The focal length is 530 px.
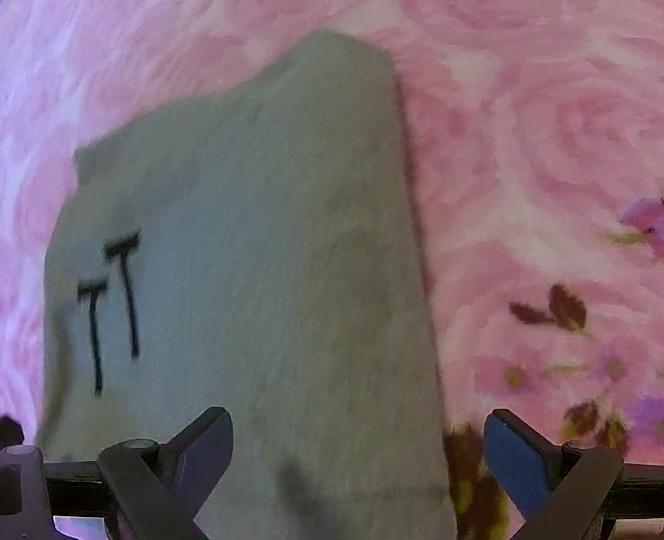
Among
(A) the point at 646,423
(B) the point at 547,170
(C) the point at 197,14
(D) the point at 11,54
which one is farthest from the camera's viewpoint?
(D) the point at 11,54

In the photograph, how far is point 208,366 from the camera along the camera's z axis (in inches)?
9.48

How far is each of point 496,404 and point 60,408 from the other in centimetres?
24.1

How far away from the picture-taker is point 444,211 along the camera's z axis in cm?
24.9

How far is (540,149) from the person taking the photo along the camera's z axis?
0.238 meters

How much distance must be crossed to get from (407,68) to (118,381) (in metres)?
0.234

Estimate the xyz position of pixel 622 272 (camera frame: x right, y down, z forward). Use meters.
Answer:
(0.124, 0.000, 0.206)

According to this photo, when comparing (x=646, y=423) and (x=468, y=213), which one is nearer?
(x=646, y=423)

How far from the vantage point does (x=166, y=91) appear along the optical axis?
375 millimetres

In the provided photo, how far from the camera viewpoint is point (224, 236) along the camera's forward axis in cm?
25.9

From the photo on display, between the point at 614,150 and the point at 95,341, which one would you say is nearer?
the point at 614,150

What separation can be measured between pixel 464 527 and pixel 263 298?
0.133 metres

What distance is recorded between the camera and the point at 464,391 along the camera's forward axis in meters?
0.220

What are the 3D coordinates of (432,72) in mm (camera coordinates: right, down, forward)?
(55, -109, 278)

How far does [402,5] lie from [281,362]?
0.231m

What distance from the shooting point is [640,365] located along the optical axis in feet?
0.627

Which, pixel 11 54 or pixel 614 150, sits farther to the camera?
pixel 11 54

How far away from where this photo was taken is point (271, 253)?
24.4 cm

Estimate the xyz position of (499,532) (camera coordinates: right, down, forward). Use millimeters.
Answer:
(69, 108, 194)

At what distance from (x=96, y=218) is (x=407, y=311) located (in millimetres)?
198

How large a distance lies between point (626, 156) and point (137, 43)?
39.5 centimetres

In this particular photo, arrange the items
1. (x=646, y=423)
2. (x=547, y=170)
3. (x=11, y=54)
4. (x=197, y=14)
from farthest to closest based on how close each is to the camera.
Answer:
1. (x=11, y=54)
2. (x=197, y=14)
3. (x=547, y=170)
4. (x=646, y=423)

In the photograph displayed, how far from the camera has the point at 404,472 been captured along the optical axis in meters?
0.190
